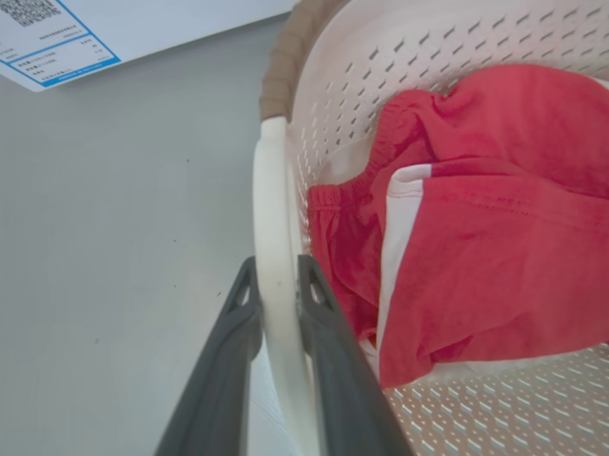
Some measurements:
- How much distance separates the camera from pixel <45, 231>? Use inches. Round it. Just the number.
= 10
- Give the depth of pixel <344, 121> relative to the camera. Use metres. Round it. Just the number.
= 0.19
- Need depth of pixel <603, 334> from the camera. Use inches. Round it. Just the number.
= 7
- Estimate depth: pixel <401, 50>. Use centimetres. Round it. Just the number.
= 15
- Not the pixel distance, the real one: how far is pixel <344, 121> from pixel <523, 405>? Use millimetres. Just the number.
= 191
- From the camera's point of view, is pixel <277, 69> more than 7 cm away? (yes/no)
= Yes
